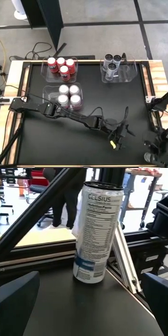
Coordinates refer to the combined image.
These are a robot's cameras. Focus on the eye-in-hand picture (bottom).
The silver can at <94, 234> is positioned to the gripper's right.
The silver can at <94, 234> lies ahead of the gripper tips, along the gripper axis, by 12.0 centimeters.
